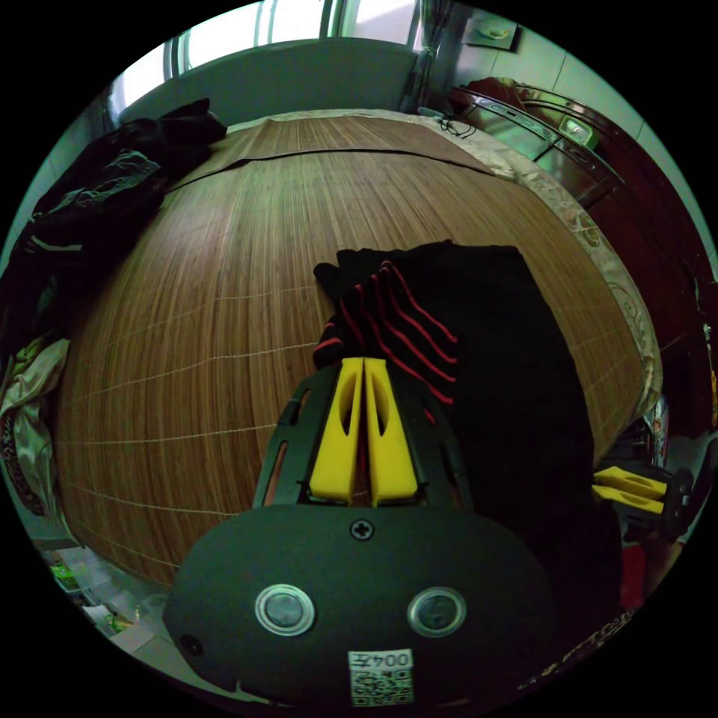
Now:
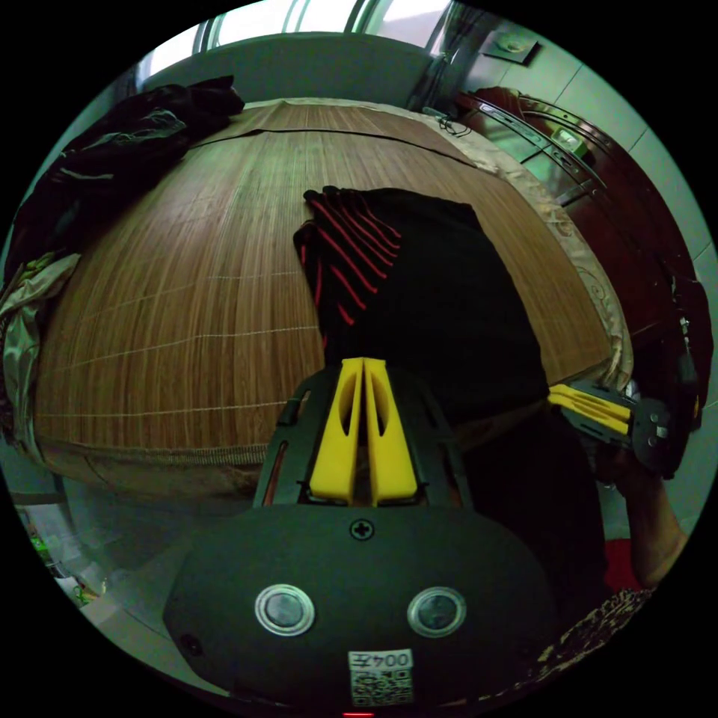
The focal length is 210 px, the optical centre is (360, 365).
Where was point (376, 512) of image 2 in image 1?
on the gripper
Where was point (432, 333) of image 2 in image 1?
[496, 484]
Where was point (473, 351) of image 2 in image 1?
[533, 486]
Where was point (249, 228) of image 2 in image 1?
[248, 336]
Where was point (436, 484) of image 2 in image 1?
on the gripper
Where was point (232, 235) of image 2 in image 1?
[228, 351]
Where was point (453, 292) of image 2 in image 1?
[520, 418]
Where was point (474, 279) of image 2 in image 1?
[540, 384]
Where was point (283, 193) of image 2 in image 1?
[285, 262]
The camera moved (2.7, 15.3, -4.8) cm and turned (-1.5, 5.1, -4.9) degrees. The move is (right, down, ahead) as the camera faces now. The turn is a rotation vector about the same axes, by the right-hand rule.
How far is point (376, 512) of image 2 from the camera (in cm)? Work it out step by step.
Match in image 1: it moves with the camera, so can't triangulate
Depth: about 4.9 cm
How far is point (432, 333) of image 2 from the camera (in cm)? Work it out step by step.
Match in image 1: (496, 484)
Lens distortion: too large to triangulate
Depth: about 21.8 cm
